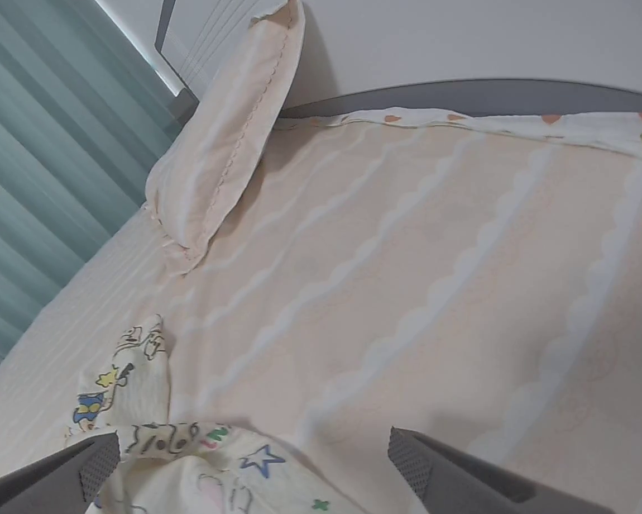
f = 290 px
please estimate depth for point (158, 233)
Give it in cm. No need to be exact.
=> 53 cm
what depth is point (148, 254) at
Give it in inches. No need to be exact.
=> 19 in
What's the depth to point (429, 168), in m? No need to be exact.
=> 0.27 m
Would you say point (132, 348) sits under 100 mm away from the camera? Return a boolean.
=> false
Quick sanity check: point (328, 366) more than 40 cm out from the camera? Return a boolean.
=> false
